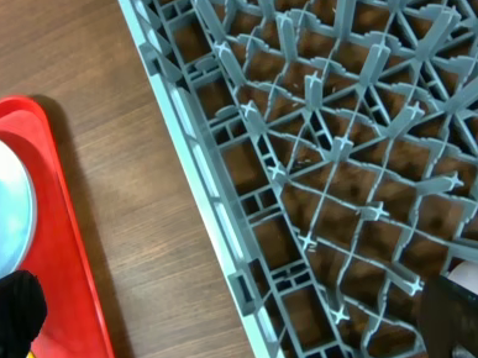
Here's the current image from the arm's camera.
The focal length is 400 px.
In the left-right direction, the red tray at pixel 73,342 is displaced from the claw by 15.4 centimeters left.
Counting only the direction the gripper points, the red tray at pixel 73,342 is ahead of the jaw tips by 20.7 centimeters.
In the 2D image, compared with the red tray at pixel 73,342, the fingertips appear higher.
